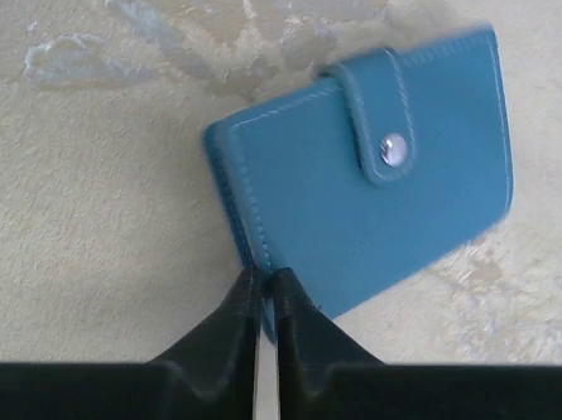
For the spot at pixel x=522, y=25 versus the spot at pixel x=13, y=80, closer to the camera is the spot at pixel x=13, y=80.
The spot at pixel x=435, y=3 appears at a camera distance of 7 inches.
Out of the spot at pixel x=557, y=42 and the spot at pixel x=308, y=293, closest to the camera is the spot at pixel x=308, y=293.
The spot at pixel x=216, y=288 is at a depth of 6 inches.
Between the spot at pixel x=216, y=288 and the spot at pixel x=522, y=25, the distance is 6 inches.
